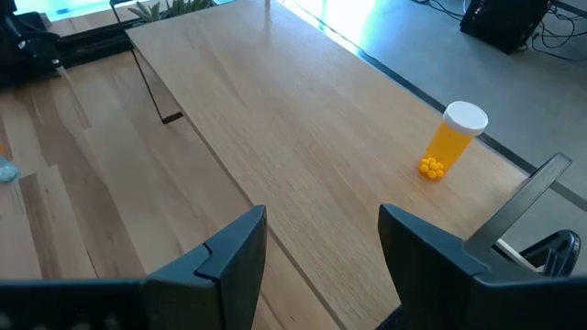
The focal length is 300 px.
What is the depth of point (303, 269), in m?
0.187
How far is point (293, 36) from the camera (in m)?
0.354
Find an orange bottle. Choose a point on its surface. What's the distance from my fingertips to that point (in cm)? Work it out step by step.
Where the fingertips would meet: pixel (328, 216), depth ≈ 10.9 cm
Orange bottle: pixel (451, 140), depth ≈ 20.2 cm
Forward = object depth - fingertip depth = 20.2 - 10.9 = 9.3 cm
Right of the fingertips ≈ 9.3 cm
Down from the fingertips ≈ -3.5 cm
Straight-line distance = √(forward² + right² + down²) = √(9.3² + 9.3² + (-3.5)²) = 13.6 cm
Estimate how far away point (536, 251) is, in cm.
36.1
